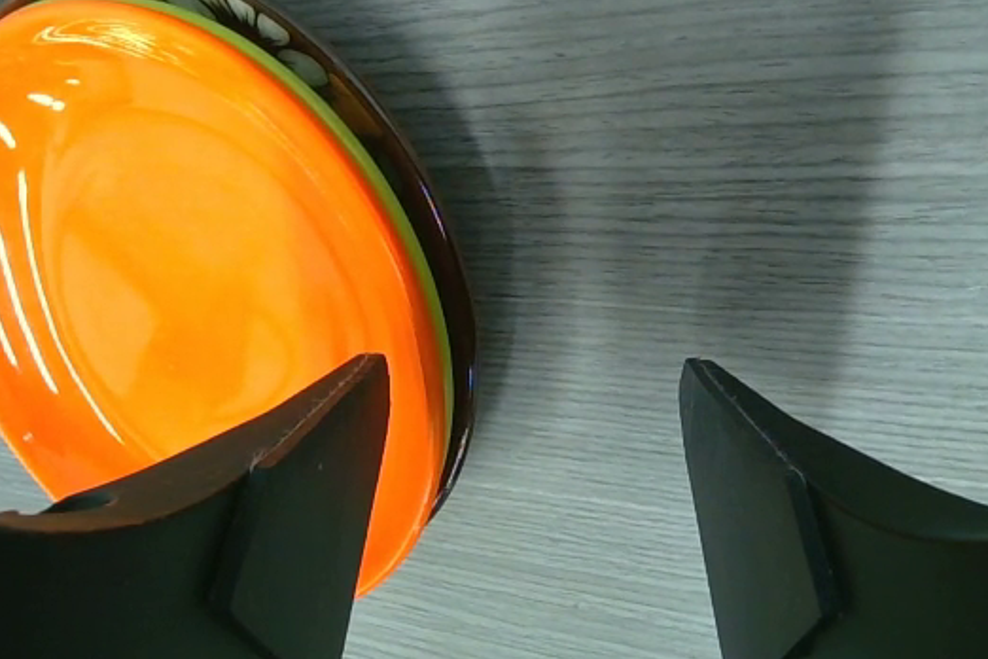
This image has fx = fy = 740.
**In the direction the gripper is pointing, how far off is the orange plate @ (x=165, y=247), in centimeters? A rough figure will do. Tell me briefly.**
4 centimeters in the pointing direction.

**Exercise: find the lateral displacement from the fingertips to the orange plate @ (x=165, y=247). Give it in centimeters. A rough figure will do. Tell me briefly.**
9 centimeters left, more or less.

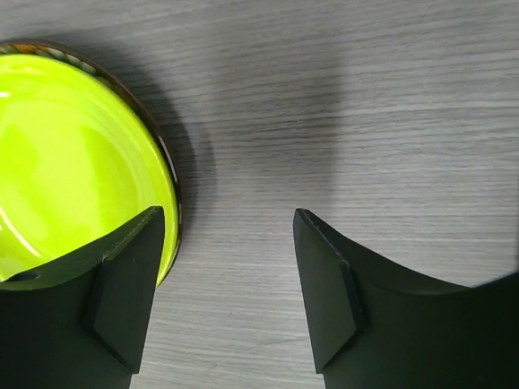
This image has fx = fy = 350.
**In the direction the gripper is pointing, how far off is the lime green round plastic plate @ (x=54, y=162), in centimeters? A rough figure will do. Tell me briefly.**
5 centimeters in the pointing direction.

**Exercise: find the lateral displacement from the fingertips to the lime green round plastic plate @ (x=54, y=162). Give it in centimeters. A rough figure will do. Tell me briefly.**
10 centimeters left, more or less.

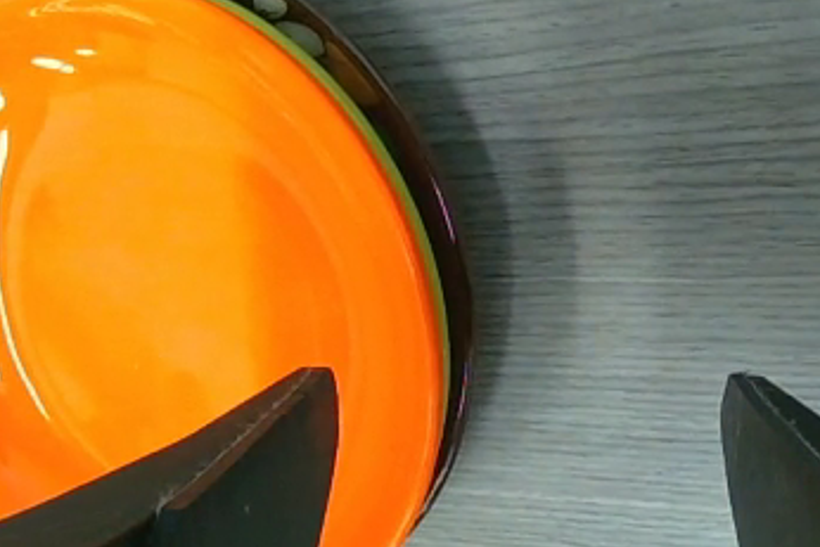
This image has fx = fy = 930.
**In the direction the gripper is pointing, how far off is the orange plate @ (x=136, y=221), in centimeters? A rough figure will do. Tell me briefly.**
6 centimeters in the pointing direction.

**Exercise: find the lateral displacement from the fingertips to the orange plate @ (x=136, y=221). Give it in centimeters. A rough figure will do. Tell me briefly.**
9 centimeters left, more or less.

